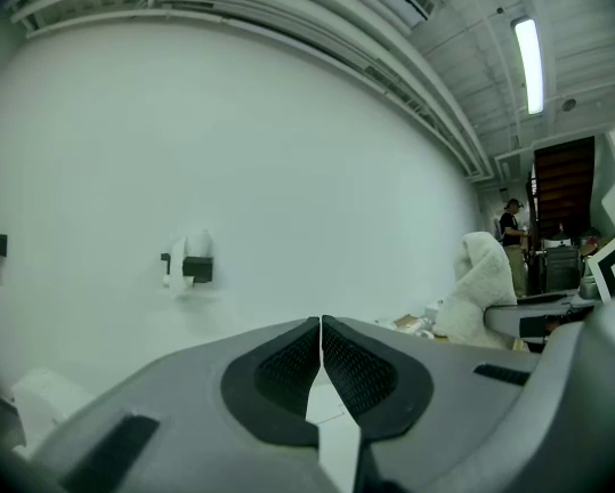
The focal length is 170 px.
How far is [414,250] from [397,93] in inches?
58.57

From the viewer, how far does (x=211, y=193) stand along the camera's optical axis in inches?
23.46

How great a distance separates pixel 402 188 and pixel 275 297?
1165mm

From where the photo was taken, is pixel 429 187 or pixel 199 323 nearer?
pixel 199 323

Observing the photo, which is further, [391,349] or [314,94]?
[314,94]

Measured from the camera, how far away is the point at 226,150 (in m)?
0.614

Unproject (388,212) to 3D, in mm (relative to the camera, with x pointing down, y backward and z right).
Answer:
(-219, -1066, 539)

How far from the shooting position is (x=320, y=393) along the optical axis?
2.120ft

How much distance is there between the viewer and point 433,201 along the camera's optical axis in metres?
1.439

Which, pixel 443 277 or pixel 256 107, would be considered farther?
pixel 443 277

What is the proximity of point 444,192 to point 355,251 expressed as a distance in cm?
164.1

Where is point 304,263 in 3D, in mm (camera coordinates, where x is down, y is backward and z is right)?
(75, -774, -15)

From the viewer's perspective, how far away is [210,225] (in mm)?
598

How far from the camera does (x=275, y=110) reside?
0.709 m

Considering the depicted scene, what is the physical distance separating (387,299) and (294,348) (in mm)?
1131

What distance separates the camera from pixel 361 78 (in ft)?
3.052

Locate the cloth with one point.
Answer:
(480,289)

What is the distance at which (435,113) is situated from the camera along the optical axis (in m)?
1.251
